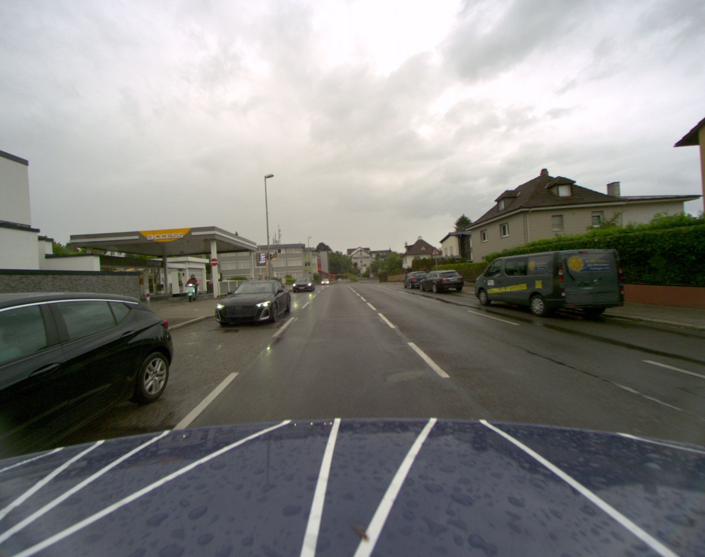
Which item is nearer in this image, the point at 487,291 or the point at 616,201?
the point at 487,291

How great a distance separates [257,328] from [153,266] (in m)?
25.5

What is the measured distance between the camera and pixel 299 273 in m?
71.3

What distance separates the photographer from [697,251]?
815 cm

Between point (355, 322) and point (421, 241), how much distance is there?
63.1 m

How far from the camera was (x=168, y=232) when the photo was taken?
19.8m

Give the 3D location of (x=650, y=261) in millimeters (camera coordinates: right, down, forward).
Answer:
(9370, -518, 9510)

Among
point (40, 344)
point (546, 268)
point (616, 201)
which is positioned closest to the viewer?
point (40, 344)

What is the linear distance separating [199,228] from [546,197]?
28.7m

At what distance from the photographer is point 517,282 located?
9761 millimetres

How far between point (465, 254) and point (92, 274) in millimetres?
46749

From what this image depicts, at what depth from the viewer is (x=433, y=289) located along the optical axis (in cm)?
1983

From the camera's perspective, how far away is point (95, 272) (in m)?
11.9

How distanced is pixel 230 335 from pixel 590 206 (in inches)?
1150

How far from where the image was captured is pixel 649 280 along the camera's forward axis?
32.2ft

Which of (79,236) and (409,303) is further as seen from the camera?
(79,236)

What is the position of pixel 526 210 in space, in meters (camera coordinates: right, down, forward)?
(14.21, -5.63, 24.17)

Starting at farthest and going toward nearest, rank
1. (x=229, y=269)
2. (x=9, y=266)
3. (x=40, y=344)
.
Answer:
(x=229, y=269), (x=9, y=266), (x=40, y=344)

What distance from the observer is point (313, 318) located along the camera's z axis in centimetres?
1058

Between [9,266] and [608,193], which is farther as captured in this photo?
[608,193]

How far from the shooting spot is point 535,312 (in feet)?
29.6

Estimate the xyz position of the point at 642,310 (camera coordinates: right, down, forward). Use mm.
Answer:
(9229, 1035, 9618)

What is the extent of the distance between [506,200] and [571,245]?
18.5 m
